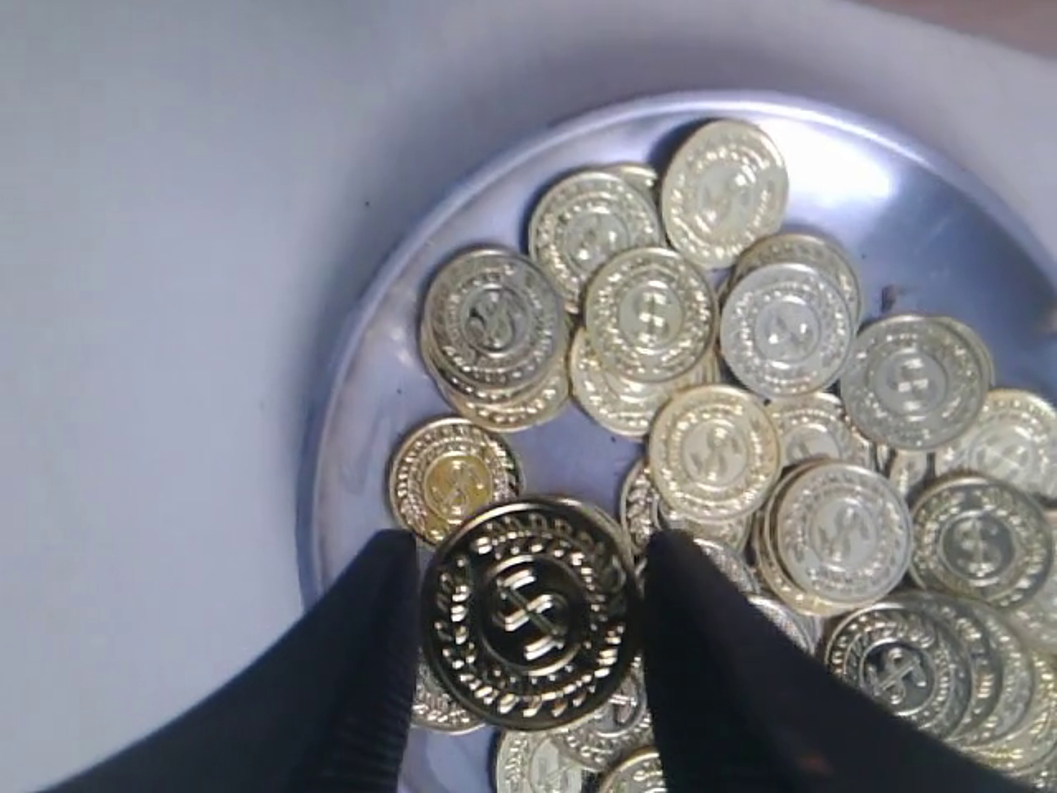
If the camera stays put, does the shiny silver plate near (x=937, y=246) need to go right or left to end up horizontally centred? Left
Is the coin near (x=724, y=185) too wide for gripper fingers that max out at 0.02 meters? Yep
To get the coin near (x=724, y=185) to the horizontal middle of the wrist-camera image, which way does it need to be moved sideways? Left
